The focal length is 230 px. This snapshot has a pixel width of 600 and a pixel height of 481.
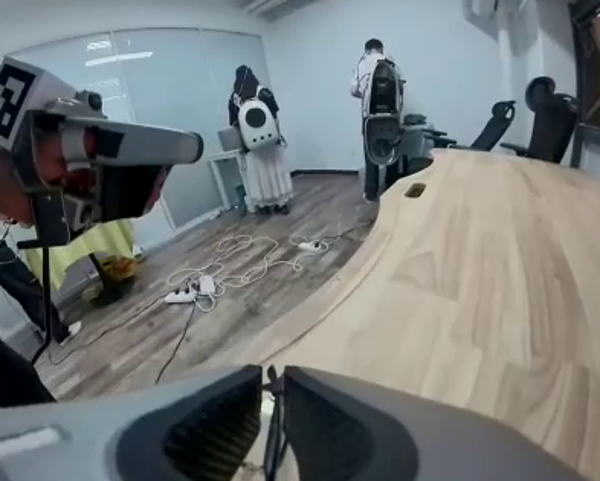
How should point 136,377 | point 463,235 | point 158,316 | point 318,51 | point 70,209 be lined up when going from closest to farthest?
point 70,209 < point 463,235 < point 136,377 < point 158,316 < point 318,51

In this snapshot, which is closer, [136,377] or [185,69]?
[136,377]

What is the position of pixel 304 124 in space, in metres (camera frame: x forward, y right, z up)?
(3.492, 0.101, 1.854)

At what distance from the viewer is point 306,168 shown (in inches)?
154.05

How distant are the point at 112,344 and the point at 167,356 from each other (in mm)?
469

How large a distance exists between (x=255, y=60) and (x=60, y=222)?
12.791 feet

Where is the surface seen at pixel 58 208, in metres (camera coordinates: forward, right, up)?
(0.124, -0.188, 0.029)

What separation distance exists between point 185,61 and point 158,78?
1.413 ft

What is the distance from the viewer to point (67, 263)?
42.34 inches

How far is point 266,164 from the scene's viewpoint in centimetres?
230.1

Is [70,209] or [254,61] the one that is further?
[254,61]

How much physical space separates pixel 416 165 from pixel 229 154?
1.98m

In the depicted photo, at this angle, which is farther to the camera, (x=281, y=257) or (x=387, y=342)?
(x=281, y=257)

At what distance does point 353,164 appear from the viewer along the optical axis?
3.46m

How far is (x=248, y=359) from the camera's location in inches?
7.53

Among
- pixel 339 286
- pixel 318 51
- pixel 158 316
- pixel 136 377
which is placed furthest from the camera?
pixel 318 51

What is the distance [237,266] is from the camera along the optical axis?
5.717ft

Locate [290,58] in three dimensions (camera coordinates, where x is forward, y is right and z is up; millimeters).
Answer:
(3001, -72, 2753)

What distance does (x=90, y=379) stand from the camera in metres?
0.84

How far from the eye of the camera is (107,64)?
151.2 cm

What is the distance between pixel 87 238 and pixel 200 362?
43.43 inches

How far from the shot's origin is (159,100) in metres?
2.04

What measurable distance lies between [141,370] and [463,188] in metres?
1.52
